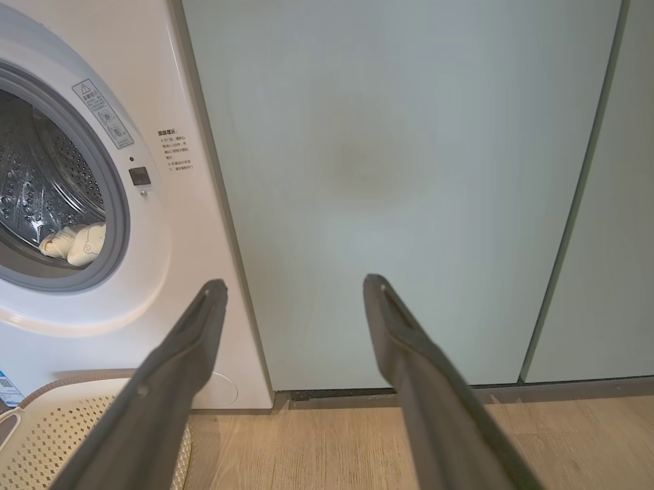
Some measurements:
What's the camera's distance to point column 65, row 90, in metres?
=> It's roughly 0.342 metres from the lens.
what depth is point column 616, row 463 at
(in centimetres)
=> 54.2 centimetres, roughly.
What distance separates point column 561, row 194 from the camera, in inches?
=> It's about 16.4 inches away.
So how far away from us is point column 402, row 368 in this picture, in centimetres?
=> About 7.8 centimetres.
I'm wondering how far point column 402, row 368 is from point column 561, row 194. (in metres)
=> It comes to 0.437 metres.
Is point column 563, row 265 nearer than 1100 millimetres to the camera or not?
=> yes
